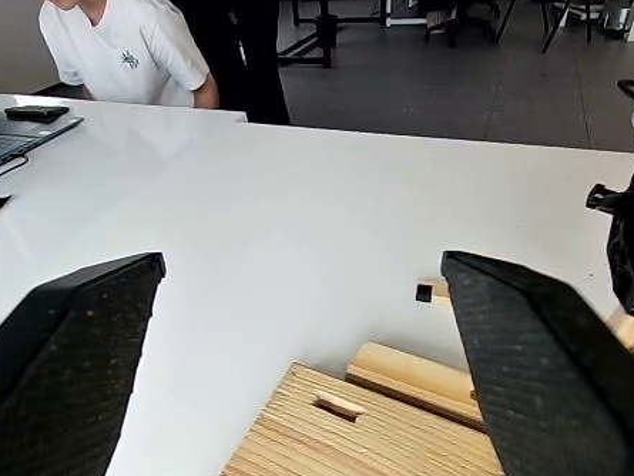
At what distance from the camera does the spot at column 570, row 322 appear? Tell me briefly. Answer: Roughly 6.5 centimeters.
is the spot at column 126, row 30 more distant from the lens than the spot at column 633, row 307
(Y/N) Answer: Y
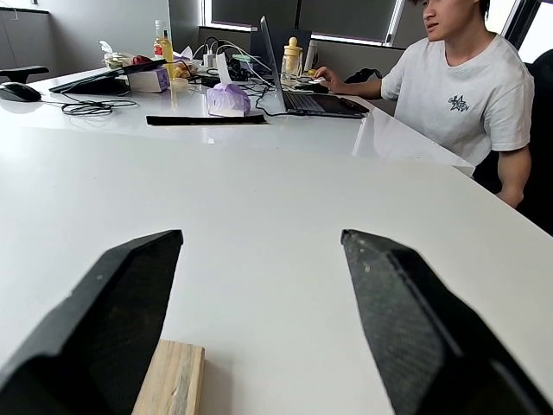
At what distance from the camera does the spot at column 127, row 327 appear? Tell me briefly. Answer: Roughly 6.5 centimeters.
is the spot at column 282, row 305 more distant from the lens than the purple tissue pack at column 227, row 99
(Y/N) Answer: N
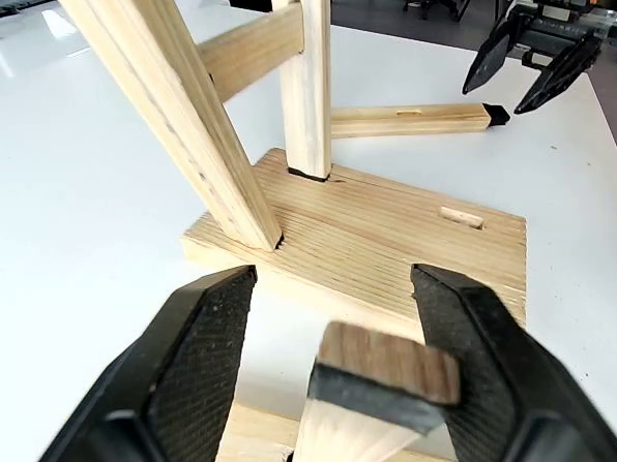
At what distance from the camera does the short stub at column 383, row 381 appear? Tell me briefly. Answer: Roughly 6.0 centimeters.
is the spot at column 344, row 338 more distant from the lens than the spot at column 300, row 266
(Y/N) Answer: N
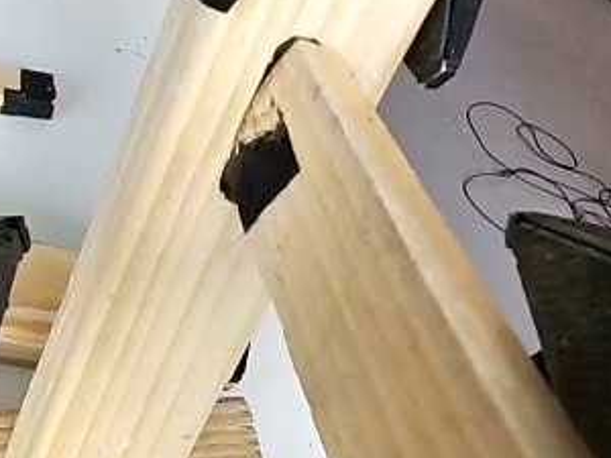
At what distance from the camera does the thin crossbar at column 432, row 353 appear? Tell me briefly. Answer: Roughly 7.4 centimeters.
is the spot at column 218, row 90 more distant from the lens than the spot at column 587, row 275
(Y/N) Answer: Y
